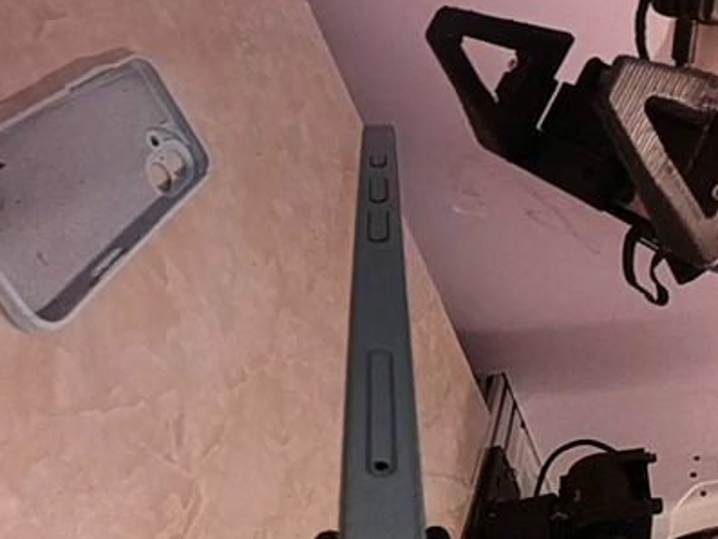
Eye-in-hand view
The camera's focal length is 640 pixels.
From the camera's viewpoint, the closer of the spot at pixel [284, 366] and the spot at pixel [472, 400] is the spot at pixel [284, 366].
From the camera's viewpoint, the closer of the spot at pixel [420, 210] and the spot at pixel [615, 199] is the spot at pixel [615, 199].
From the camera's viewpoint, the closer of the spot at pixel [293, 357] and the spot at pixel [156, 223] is the spot at pixel [156, 223].
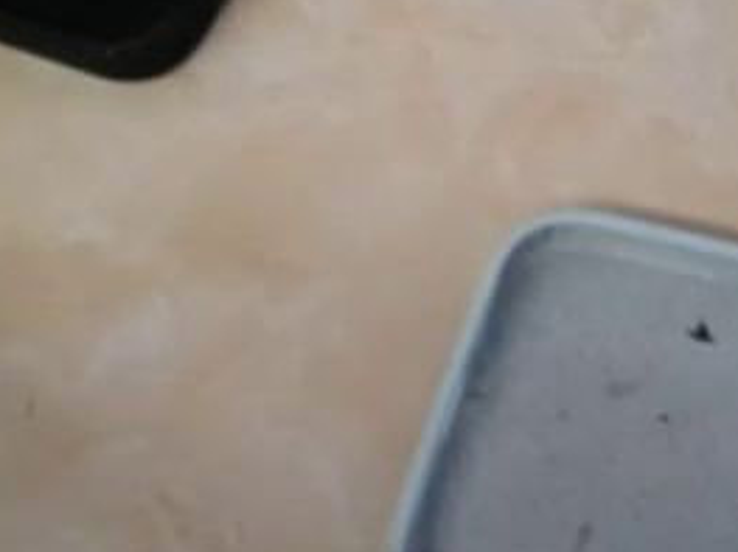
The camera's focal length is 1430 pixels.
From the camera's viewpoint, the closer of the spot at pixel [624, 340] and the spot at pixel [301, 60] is the spot at pixel [624, 340].
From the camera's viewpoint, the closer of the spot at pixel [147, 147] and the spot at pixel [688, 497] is the spot at pixel [688, 497].
